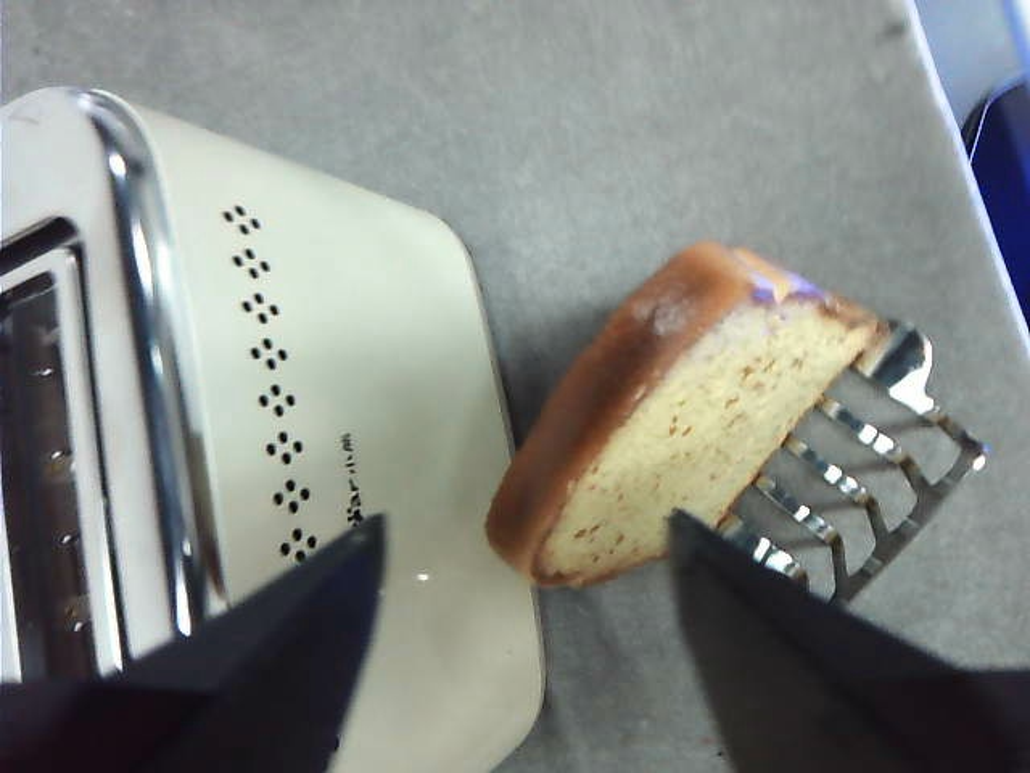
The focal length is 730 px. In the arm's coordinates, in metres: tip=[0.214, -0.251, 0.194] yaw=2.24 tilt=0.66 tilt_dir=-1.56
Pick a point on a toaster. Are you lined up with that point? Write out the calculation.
Toaster: pixel (248, 358)
Spot straight below the gripper: (784, 473)
Error right in the image: about -0.104 m
Error up in the image: about 0.040 m
Image right, in the arm's axes = (cos(yaw), sin(yaw)) = (cos(2.24), sin(2.24)) = (-0.620, 0.784)
Image up, in the arm's axes = (-sin(yaw), cos(yaw)) = (-0.784, -0.620)
Move = error right * image right + error up * image up = -0.104 * (-0.620, 0.784) + 0.040 * (-0.784, -0.620) = (0.033, -0.106) m
Goal = tip + move = (0.214, -0.251) + (0.033, -0.106) = (0.247, -0.357) m
Length of the move = sqrt(0.033^2 + (-0.106)^2) = 0.111 m
Lined up (within 0.02 m)? 0.111 >= 0.02, so no
